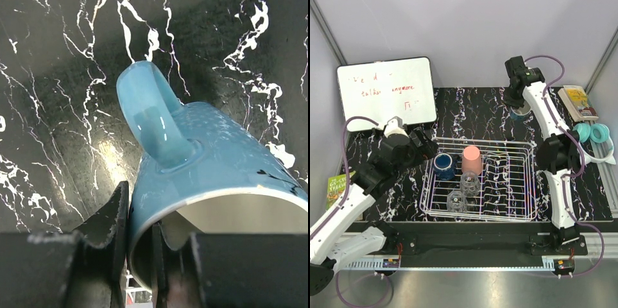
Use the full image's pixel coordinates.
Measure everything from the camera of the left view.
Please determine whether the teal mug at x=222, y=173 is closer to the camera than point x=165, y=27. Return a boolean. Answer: true
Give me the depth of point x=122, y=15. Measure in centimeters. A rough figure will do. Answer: 26cm
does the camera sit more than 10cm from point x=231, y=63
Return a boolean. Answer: true
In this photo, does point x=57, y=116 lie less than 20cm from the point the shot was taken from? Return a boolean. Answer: false
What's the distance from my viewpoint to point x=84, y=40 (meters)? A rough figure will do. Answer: 0.27m
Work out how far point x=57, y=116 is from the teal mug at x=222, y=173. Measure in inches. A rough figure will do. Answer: 10in
